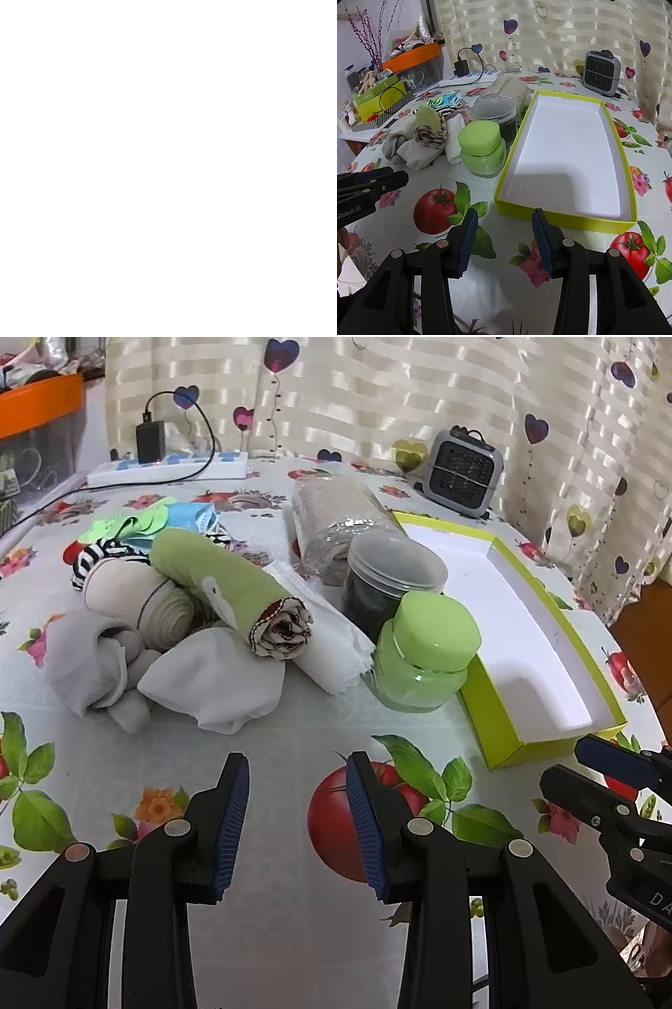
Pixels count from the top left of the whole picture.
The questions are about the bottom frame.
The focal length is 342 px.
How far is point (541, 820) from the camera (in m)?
0.16
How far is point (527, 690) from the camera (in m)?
0.23
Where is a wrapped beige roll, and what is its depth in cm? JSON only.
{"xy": [340, 520], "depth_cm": 23.8}
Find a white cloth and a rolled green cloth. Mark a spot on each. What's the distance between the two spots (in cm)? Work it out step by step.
White cloth: pixel (211, 686), depth ≈ 16.3 cm
Rolled green cloth: pixel (233, 592), depth ≈ 15.8 cm
Difference in the image plane ≈ 4.6 cm
Depth difference = 16.3 - 15.8 = 0.5 cm
Total distance = sqrt(difference in the image plane^2 + depth difference^2) = sqrt(4.6^2 + 0.5^2) = 4.6 cm
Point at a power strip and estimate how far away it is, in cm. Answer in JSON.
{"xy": [168, 465], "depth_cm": 41.3}
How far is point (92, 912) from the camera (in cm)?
5.0
